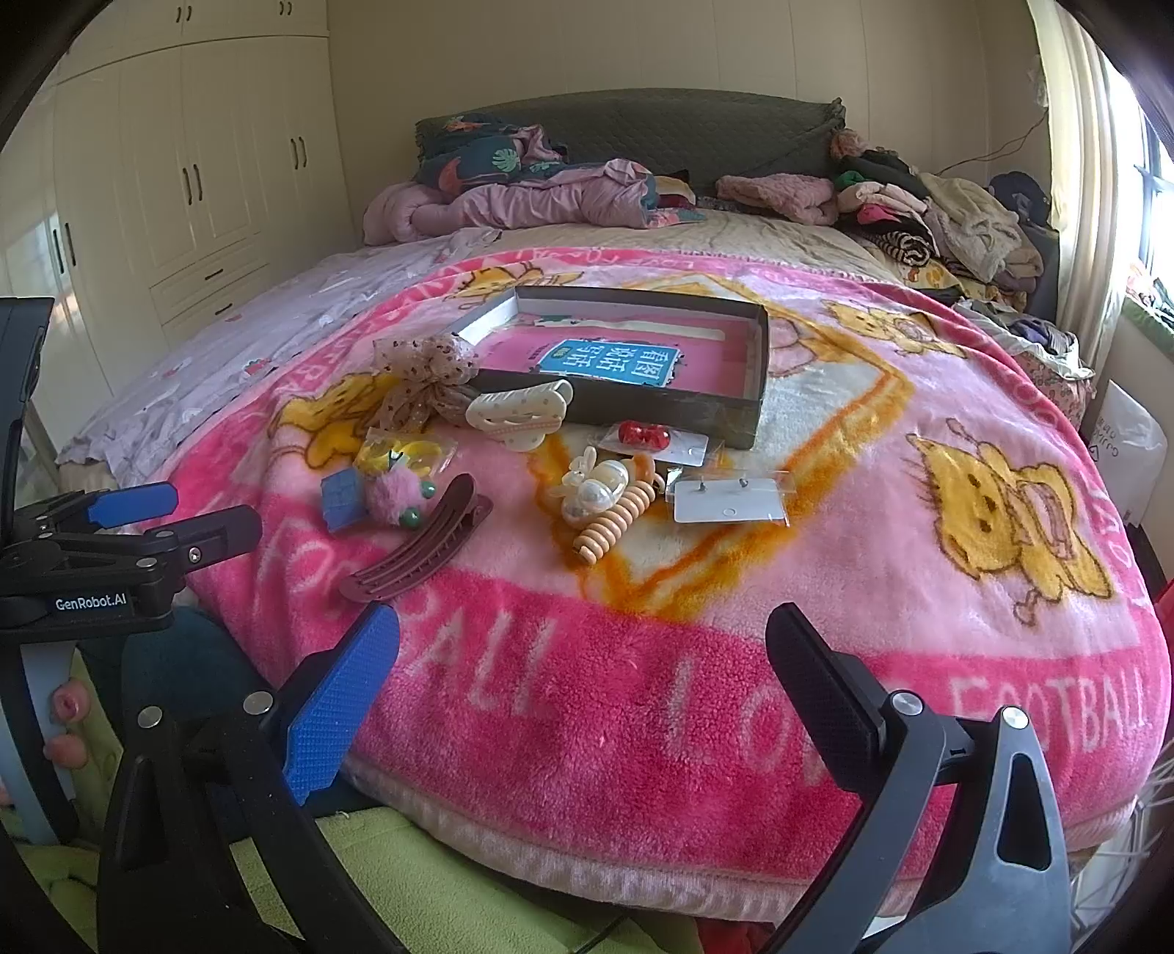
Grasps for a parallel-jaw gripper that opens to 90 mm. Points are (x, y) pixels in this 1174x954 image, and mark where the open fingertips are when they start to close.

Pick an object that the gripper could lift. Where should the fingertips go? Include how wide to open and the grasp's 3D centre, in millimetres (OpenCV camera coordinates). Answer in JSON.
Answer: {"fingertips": [[324, 533], [441, 481]], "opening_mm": 90, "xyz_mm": [-134, 17, 280]}

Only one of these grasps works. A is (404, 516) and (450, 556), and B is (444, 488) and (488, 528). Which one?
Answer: B

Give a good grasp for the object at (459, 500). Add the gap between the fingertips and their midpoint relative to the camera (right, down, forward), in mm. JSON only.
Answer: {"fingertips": [[437, 495], [489, 522]], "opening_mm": 47, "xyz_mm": [-74, 16, 269]}

